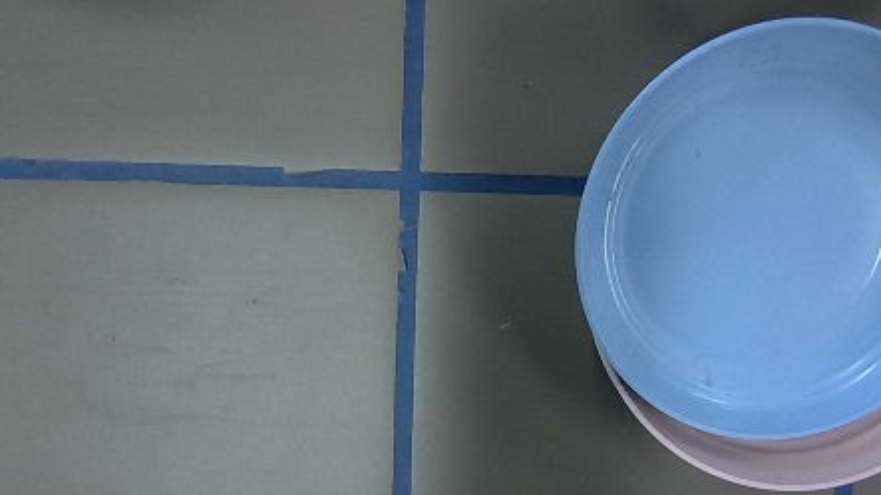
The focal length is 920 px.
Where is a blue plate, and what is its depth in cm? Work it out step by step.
Position in the image: (788, 217)
Opposite edges: (787, 20), (787, 436)
Size in pixels = 436 - 20 = 416 px
True size: about 20.4 cm
Depth = focal length * true size / size in pixels = 920 * 20.4 / 416 = 45.1 cm
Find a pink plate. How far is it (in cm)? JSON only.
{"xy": [828, 460], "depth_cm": 48.1}
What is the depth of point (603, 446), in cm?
50.6
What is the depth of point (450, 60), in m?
0.468
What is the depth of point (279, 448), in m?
0.501
